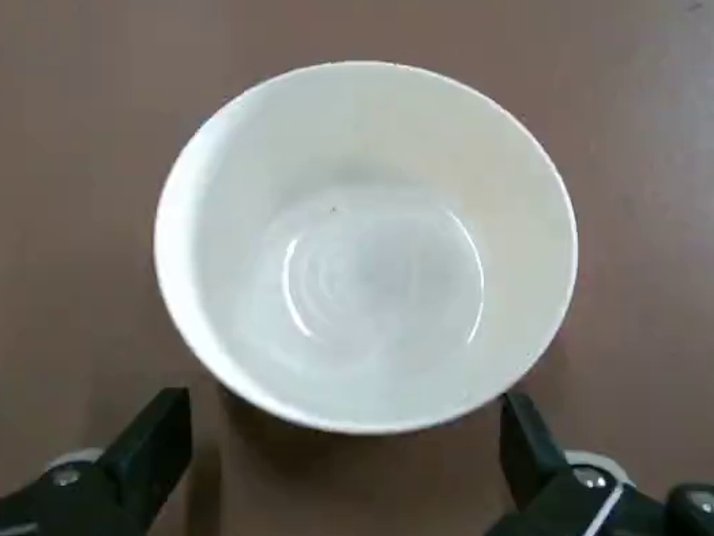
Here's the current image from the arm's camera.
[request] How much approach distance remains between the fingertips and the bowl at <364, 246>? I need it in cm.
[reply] Close to 4.5 cm.
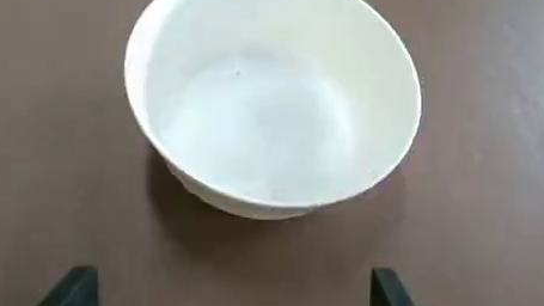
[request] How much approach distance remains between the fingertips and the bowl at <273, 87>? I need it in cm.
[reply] Close to 8.7 cm.
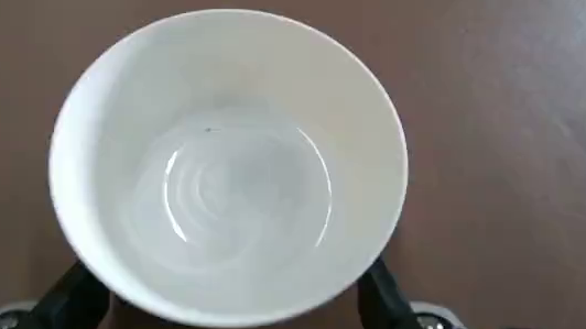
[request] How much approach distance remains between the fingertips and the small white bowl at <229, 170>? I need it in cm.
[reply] Close to 3.5 cm.
